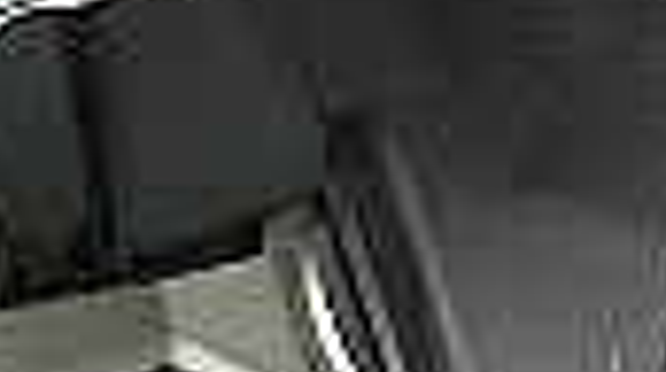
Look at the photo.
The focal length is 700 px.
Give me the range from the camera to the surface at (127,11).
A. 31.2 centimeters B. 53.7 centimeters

B. 53.7 centimeters

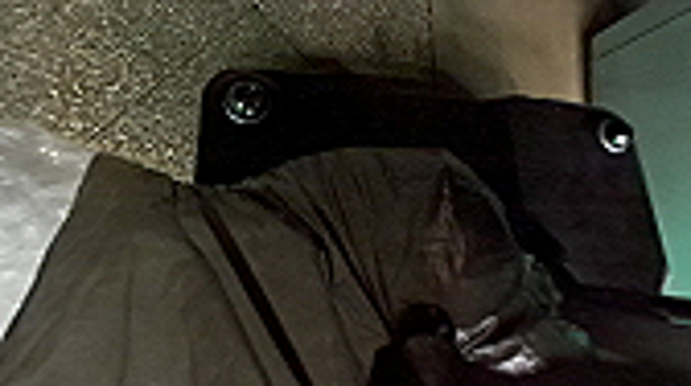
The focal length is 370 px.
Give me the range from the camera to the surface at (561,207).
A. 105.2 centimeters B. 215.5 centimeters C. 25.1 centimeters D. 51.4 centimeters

D. 51.4 centimeters

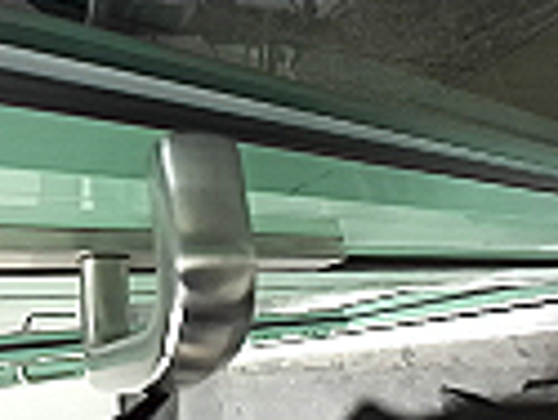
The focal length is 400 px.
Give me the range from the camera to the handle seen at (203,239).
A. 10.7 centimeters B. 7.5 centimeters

A. 10.7 centimeters

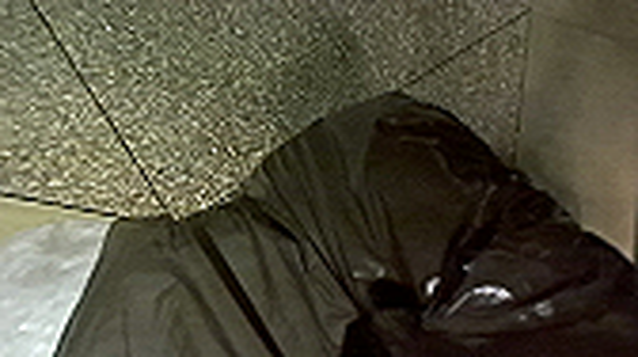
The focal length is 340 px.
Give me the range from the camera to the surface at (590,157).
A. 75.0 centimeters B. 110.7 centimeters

B. 110.7 centimeters

